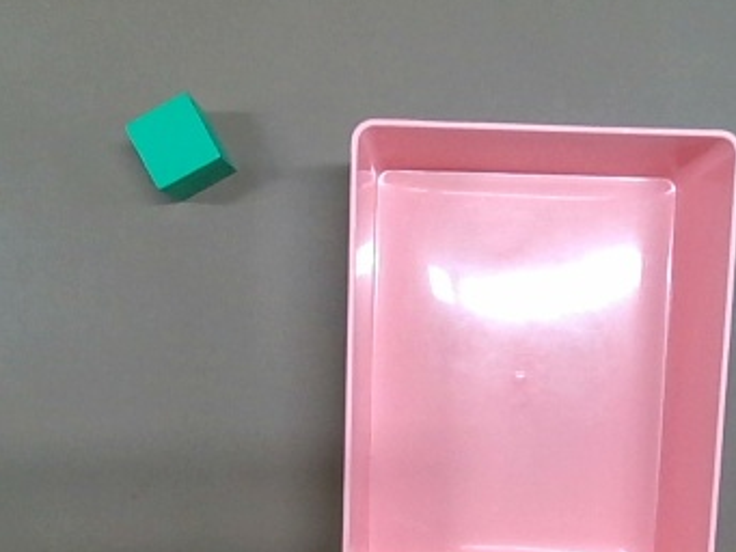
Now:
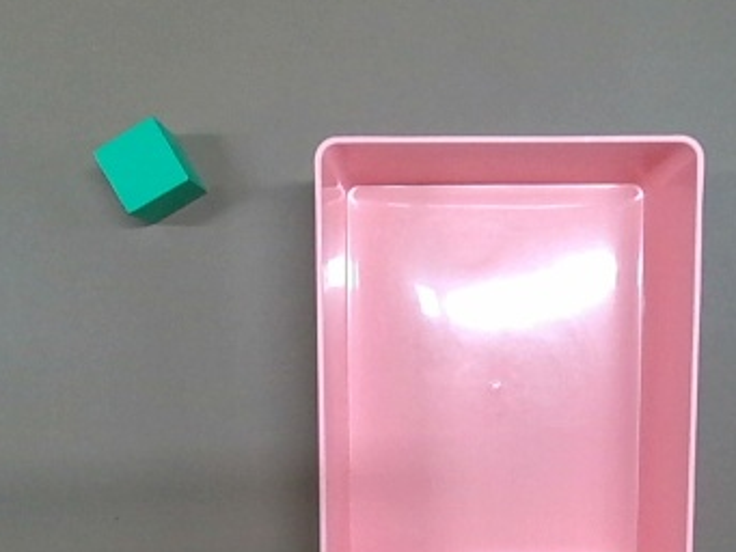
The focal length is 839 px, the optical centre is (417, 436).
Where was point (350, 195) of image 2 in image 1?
[381, 179]
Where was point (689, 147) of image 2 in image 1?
[728, 142]
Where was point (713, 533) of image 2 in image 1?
[731, 531]
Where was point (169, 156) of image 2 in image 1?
[201, 133]
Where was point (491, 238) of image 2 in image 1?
[521, 227]
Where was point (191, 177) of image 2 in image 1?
[222, 155]
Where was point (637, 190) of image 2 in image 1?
[670, 184]
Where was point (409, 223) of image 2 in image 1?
[439, 209]
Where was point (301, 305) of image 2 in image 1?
[327, 288]
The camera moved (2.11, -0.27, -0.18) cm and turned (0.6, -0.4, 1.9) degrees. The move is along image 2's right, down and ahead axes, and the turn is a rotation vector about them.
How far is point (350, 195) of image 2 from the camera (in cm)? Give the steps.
In image 1: (381, 179)
Lens distortion: small
With the camera's turn undone = (381, 179) rotated by (-0.6, 0.4, -1.9) degrees = (379, 190)
Shift in x = 379 - 350 = 29 px
Pixels from centre = 379 - 417 = -38 px
Depth = (focal length · move right - pixels from centre · move ahead) / shift = (839 · 2.11 - (-38) · (-0.18)) / 29 = (1770.29 - 6.84) / 29 = 1763.45 / 29 = 60.8 cm
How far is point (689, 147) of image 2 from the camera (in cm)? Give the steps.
In image 1: (728, 142)
Lens distortion: small
With the camera's turn undone = (728, 142) rotated by (-0.6, 0.4, -1.9) degrees = (724, 141)
Shift in x = 724 - 689 = 35 px
Pixels from centre = 724 - 417 = 307 px
Depth = (focal length · move right - pixels from centre · move ahead) / shift = (839 · 2.11 - 307 · (-0.18)) / 35 = (1770.29 - (-55.26)) / 35 = 1825.55 / 35 = 52.2 cm
